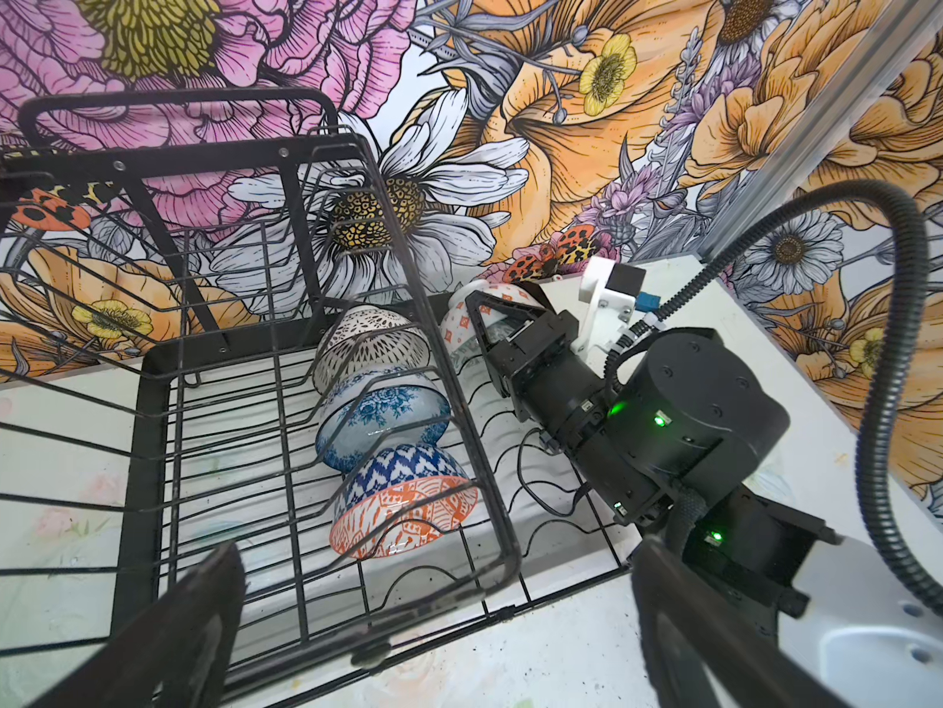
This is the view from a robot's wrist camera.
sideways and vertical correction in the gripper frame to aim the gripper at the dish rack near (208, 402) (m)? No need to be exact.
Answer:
The gripper should go 0.24 meters left and 0.15 meters down.
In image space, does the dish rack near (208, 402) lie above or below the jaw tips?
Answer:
The dish rack near (208, 402) appears above the jaw tips in the 2D image.
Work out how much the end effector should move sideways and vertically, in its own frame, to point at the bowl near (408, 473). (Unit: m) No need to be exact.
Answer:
To center the bowl near (408, 473) on the tool axis, the gripper moves 0.02 meters left and 0.11 meters down.
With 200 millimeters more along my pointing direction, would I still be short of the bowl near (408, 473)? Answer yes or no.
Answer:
no
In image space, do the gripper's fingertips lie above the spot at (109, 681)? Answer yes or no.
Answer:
Yes.
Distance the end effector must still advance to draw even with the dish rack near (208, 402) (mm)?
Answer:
285 millimeters along the approach axis.
